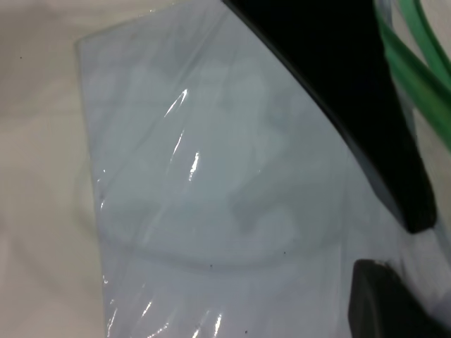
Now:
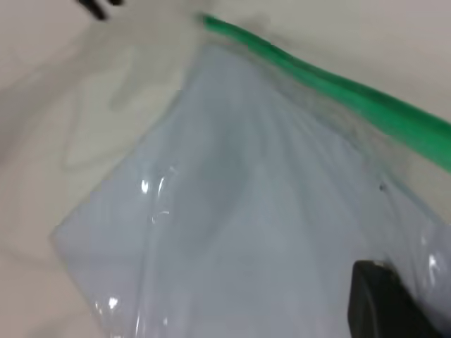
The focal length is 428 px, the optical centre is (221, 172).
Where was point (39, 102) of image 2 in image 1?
out of view
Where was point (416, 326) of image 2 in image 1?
on the gripper
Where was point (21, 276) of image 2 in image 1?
[16, 192]
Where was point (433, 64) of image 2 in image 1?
out of view
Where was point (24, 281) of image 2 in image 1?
[19, 200]
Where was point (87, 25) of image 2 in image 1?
out of view
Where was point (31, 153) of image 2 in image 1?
[58, 45]
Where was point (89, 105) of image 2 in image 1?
[148, 10]
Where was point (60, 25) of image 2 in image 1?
out of view
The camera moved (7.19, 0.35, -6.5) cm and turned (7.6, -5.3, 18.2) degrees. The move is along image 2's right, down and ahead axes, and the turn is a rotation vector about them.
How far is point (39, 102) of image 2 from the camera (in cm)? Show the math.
In image 1: out of view, so can't triangulate
Estimated depth ≈ 44.7 cm
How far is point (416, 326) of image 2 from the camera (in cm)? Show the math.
In image 1: it moves with the camera, so can't triangulate
Estimated depth ≈ 9.2 cm
